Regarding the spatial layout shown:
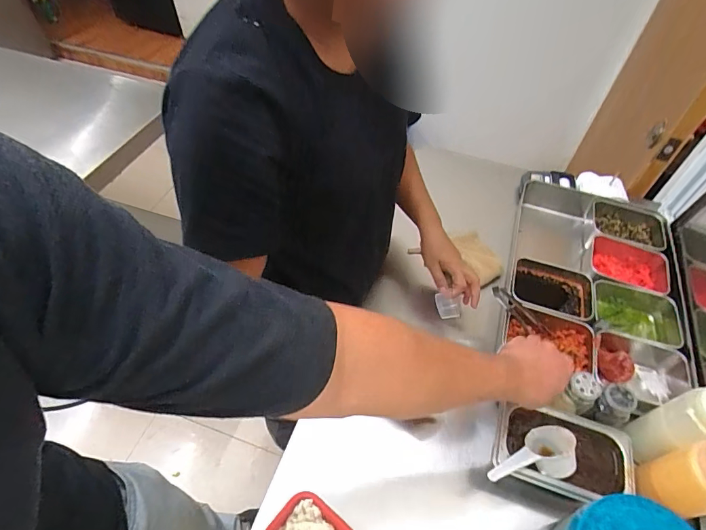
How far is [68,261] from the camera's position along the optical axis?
171mm

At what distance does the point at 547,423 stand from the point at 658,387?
235 mm

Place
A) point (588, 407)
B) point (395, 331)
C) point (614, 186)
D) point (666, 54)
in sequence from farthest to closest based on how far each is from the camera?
point (666, 54)
point (614, 186)
point (588, 407)
point (395, 331)

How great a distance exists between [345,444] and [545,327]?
40.6 cm

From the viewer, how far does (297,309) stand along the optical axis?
28.8 cm

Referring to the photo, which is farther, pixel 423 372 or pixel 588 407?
pixel 588 407

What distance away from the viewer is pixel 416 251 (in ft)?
2.669

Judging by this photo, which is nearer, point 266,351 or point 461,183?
point 266,351

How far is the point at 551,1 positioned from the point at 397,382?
85.0cm

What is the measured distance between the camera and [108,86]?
1.272m

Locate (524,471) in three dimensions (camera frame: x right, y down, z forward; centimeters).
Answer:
(21.7, 26.1, 51.7)

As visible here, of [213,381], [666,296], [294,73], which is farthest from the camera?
[666,296]

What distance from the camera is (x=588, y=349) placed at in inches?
25.72

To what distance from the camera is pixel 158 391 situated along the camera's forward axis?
0.221 m

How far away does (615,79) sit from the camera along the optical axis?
142.3 centimetres

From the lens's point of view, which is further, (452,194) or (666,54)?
(666,54)

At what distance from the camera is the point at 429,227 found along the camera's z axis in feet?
2.319

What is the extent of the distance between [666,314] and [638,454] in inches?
10.66

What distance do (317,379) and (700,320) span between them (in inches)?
28.61

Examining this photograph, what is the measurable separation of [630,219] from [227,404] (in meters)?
0.863

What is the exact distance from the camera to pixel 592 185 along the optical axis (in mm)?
880

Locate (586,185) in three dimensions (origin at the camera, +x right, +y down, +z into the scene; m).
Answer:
(0.507, -0.173, 0.887)

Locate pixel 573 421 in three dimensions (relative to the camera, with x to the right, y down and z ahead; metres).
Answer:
(0.302, 0.214, 0.560)
